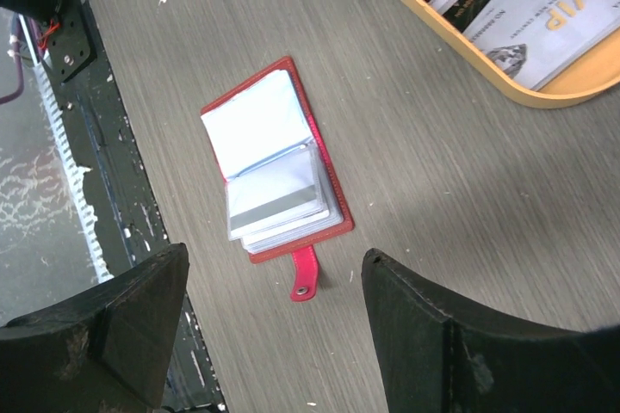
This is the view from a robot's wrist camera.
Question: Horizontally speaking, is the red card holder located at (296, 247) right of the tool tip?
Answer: Yes

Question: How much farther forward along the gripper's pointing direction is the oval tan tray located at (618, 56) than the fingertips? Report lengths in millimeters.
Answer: 123 millimeters

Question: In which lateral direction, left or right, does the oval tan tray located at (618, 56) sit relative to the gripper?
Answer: Right

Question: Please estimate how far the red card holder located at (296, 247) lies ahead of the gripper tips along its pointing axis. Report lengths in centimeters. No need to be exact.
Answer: 10 centimeters

